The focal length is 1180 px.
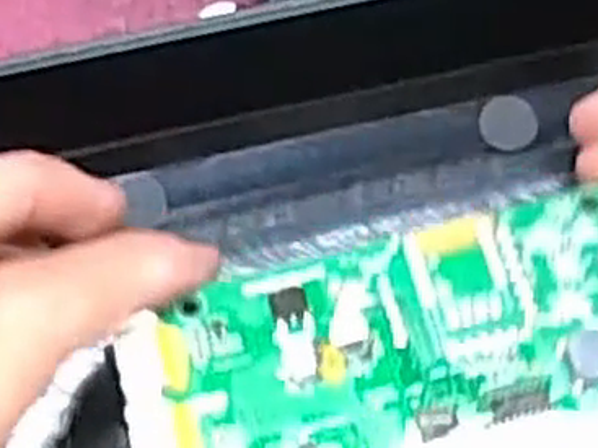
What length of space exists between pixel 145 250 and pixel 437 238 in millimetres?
51

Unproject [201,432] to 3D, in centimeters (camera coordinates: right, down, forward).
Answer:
(-1.6, 3.4, 19.6)

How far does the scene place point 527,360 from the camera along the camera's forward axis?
19.9 cm

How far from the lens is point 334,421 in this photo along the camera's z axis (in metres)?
0.197

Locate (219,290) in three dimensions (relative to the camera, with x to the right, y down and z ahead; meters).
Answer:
(-0.014, 0.012, 0.207)

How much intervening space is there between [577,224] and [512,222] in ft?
0.037

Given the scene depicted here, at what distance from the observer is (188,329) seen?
0.204 meters

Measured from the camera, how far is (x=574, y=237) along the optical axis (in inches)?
8.14

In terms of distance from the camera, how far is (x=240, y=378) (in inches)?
7.88

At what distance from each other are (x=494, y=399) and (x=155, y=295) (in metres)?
0.059

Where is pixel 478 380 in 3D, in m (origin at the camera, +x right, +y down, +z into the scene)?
(0.030, 0.026, 0.198)

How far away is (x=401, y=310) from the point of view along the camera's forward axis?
20.4cm

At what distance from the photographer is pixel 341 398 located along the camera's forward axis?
19.8 centimetres

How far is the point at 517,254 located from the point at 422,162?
0.048 m

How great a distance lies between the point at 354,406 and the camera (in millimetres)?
197

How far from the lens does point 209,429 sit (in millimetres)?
196

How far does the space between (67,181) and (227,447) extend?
0.183ft

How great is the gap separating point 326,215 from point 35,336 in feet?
0.273
